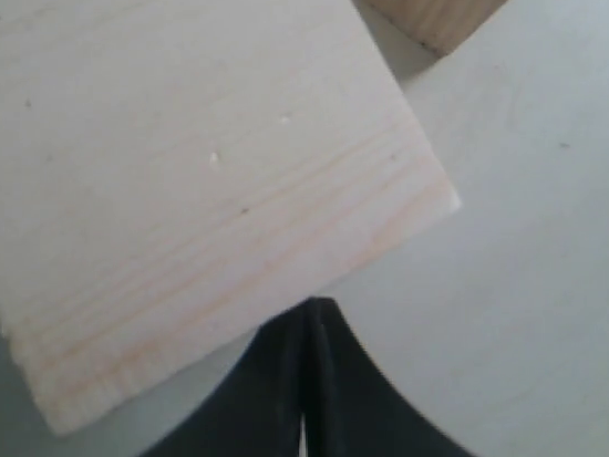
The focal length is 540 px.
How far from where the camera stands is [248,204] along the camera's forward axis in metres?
0.09

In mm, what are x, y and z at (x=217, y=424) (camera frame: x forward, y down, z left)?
(72, 25, 11)

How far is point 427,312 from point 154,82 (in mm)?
120

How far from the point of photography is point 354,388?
8.2cm

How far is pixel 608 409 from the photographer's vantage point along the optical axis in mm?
185

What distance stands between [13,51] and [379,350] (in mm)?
132

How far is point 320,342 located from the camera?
96 mm

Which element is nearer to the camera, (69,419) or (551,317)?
(69,419)

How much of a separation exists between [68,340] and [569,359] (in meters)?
0.16

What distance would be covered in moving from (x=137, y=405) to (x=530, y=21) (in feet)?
0.59

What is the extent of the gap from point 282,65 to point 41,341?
0.06 meters

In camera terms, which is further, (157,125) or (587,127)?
(587,127)

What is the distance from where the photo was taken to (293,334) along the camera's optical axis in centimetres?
9.9

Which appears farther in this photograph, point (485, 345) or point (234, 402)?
point (485, 345)

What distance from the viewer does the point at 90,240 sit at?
0.293 feet

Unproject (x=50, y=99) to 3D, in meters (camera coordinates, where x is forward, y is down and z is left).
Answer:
(0.091, -0.022, 0.043)

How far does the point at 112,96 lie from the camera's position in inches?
3.62

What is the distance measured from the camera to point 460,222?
18.2cm

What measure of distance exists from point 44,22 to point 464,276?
141mm

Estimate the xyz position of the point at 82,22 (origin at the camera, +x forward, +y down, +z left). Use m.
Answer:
(0.092, -0.035, 0.038)

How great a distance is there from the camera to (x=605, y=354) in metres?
0.19
